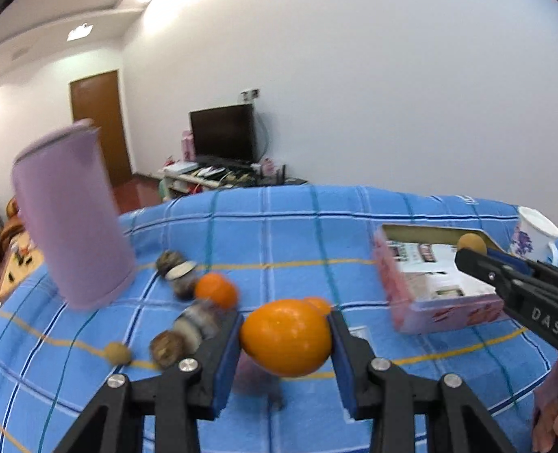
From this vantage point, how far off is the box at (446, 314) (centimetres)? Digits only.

19

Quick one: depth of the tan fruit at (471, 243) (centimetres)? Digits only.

15

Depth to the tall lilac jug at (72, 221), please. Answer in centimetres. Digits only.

21

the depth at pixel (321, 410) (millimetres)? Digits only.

153

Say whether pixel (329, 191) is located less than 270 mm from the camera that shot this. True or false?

False

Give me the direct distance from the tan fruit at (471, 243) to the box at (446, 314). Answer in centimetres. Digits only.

9

